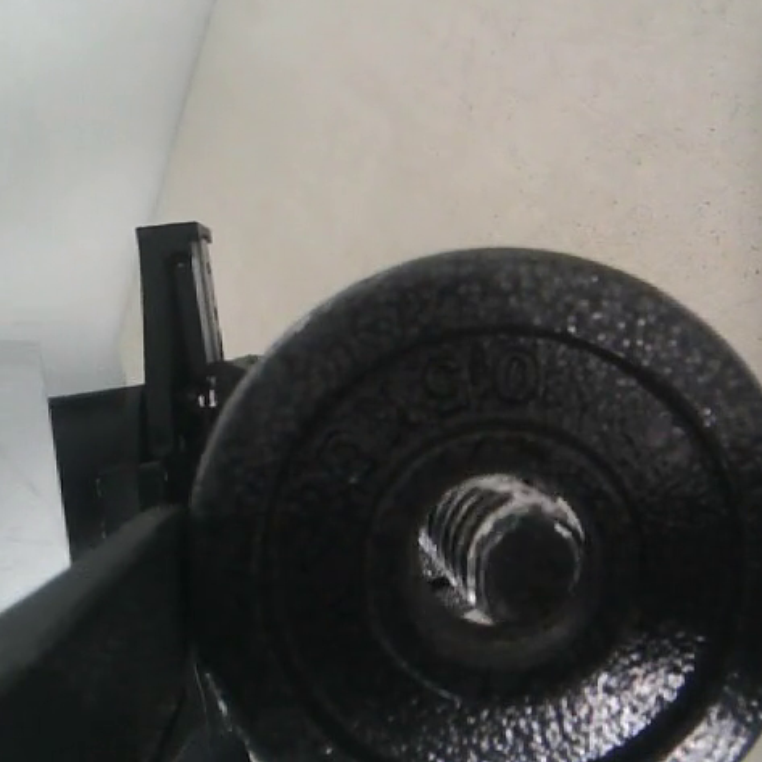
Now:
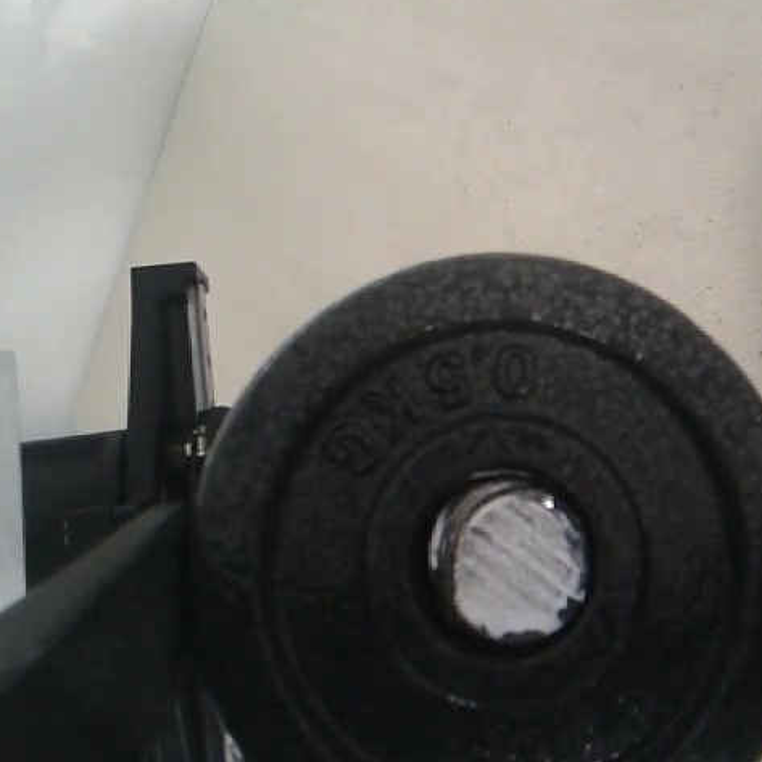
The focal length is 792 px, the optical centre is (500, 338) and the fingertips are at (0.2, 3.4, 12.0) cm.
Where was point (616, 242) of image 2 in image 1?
[615, 158]
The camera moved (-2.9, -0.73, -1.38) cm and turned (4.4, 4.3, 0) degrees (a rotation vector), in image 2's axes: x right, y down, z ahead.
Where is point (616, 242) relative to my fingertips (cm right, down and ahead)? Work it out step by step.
Same point in image 1: (615, 158)
Lens distortion: small
Corrected for the turn = (615, 158) rotated by (-4.4, -4.3, 0) degrees = (554, 222)
Shift in x = 554 - 616 = -62 px
Pixels from centre = 554 - 500 = 54 px
Depth = (focal length * move right - pixels from centre * move ahead) / shift = (792 * (-2.9) - 54 * (-1.38)) / (-62) = (-2296.8 - (-74.52)) / (-62) = -2222.28 / (-62) = 35.8 cm
Right of the camera = (x - centre x) * depth / focal length = (616 - 500) * 35.8 / 792 = 5.2 cm
Down from the camera = (y - centre y) * depth / focal length = (242 - 338) * 35.8 / 792 = -4.3 cm
Offset = (right, down, depth) - fingertips = (5.2, -4.3, 35.8) - (0.2, 3.4, 12.0) = (5.0, -7.7, 23.8) cm
Would the fingertips close on that exact spot? no
